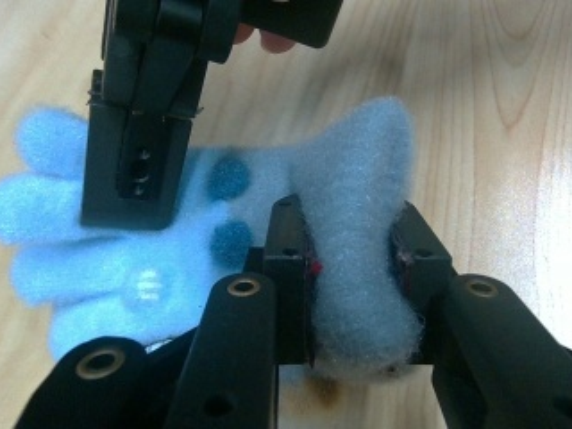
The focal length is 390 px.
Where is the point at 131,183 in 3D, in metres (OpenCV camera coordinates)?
(-0.043, -0.009, 0.109)

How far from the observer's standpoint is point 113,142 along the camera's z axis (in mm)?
102

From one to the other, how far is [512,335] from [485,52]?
144mm

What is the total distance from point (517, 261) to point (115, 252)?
0.133m

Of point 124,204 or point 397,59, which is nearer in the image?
point 124,204

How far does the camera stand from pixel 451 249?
0.133 metres

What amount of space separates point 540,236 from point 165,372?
12.4 cm

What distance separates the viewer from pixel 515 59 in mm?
156

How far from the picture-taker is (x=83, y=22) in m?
0.262

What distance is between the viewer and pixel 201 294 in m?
0.115

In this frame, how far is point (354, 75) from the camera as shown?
17.6 centimetres

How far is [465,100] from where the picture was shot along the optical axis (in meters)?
0.155

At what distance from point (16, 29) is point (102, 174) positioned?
259mm

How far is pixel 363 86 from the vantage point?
0.565ft

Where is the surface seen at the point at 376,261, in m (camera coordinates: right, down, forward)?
(0.019, 0.010, 0.081)

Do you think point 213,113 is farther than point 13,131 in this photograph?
No

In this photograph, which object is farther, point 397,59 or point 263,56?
point 263,56

